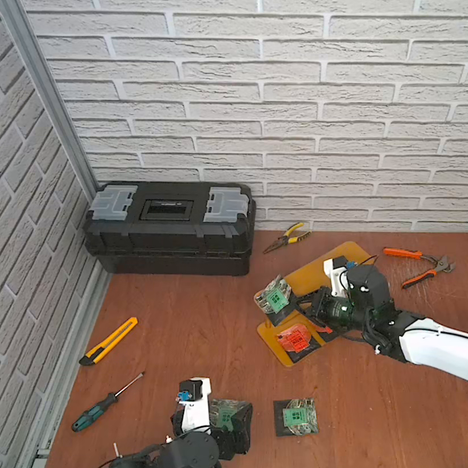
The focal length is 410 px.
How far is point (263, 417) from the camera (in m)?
0.885
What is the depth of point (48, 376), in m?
0.961
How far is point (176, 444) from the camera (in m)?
0.574
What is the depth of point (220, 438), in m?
0.684
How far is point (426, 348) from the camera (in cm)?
61.5
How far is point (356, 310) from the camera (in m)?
0.729
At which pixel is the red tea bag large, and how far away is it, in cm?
(296, 340), 98.8 cm
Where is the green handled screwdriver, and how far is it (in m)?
(90, 415), 0.862 m
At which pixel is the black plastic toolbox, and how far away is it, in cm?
(153, 230), 99.7 cm
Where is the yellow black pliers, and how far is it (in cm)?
(284, 239), 120.3 cm
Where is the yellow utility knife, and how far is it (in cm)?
(93, 356), 95.7 cm
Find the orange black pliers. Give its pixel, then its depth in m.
(443, 264), 1.145 m
